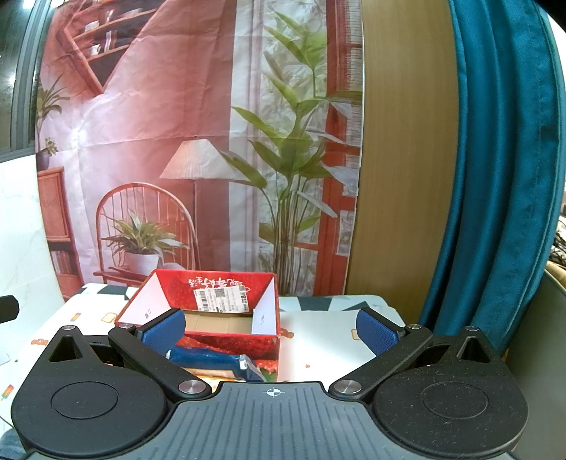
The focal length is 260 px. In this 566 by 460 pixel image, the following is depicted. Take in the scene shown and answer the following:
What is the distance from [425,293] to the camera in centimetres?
85.6

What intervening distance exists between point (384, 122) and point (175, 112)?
25.08 inches

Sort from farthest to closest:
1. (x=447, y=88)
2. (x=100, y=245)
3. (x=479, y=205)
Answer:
(x=100, y=245)
(x=447, y=88)
(x=479, y=205)

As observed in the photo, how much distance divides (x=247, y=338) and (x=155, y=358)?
371 millimetres

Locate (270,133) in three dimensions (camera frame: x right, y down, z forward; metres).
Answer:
(0.004, -0.332, 0.735)

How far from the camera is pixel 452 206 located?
0.555m

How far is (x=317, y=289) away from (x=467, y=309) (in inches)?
21.60

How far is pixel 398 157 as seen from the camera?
70.2 centimetres

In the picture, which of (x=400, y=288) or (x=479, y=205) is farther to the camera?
(x=400, y=288)

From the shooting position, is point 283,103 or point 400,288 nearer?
point 283,103

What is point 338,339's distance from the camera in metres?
0.594

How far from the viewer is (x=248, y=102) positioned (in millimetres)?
702

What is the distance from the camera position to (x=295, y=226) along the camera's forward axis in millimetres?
834

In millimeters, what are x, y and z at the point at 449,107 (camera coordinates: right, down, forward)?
(593, -455, 629)

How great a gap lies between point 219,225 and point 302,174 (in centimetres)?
31.0

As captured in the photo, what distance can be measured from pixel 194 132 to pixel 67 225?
66.9 centimetres

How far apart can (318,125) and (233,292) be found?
0.532 meters

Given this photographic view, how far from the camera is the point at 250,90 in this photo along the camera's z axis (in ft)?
2.258

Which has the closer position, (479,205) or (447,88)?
(479,205)

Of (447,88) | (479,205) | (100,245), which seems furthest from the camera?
(100,245)

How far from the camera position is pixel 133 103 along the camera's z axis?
699 mm

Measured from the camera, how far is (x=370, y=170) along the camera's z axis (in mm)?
728

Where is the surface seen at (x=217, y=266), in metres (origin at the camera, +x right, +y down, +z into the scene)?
(-0.177, 0.072, 0.899)
